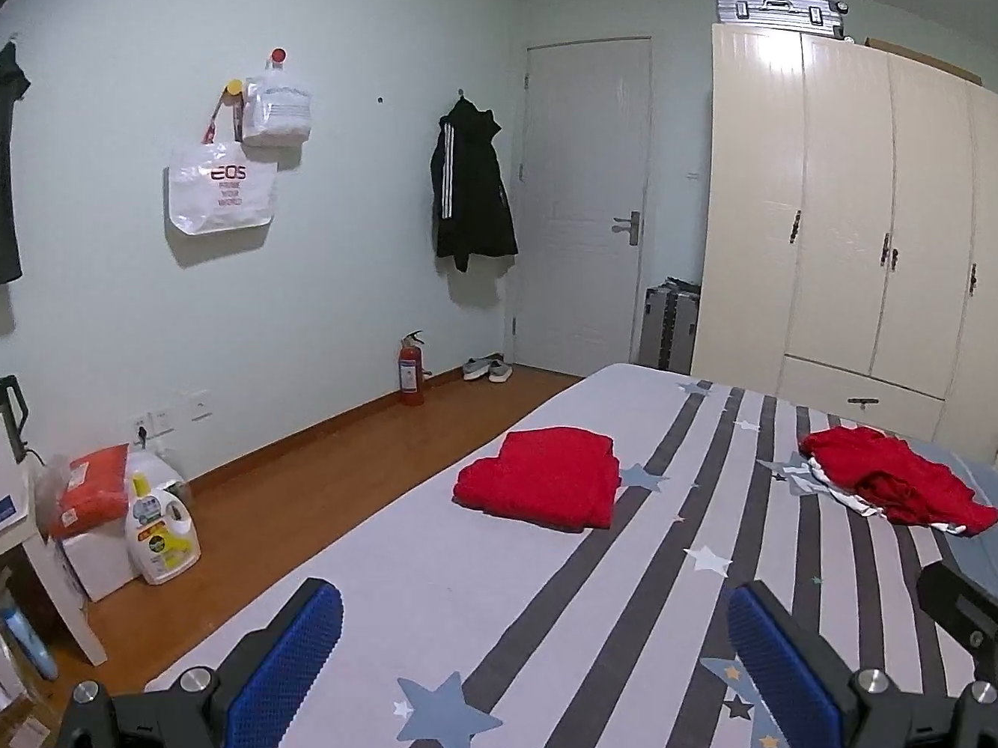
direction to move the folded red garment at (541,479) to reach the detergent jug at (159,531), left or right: left
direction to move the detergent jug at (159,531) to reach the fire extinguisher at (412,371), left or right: right
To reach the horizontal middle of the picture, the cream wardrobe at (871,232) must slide left.
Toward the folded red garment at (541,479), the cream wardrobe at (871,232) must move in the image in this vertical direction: down.
